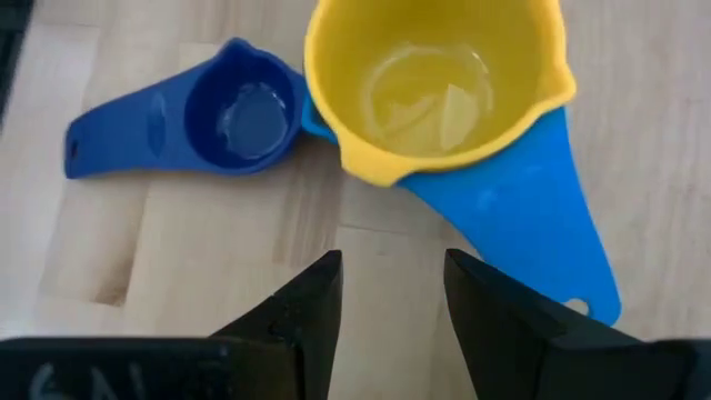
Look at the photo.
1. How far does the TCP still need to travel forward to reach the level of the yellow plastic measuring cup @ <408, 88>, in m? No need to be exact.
0.04 m.
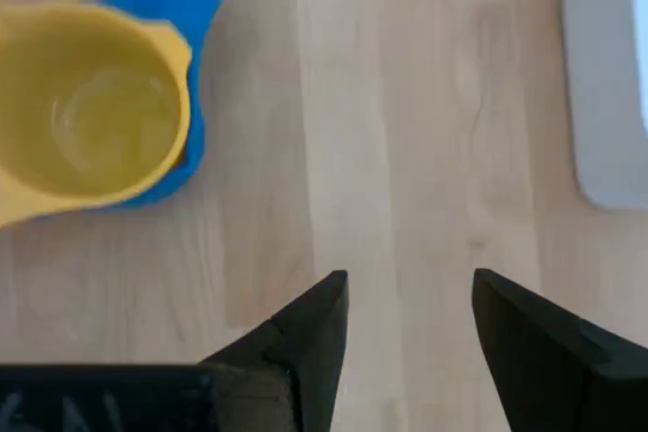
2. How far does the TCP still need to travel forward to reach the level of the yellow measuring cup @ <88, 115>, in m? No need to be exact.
0.09 m.
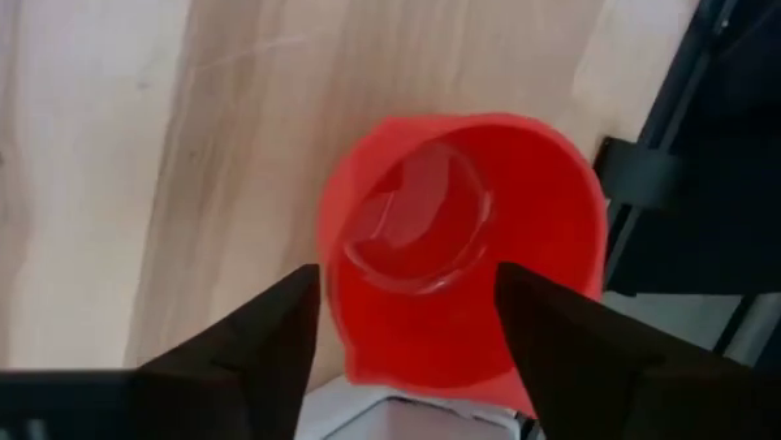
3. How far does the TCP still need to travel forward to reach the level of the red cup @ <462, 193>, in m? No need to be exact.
0.06 m.
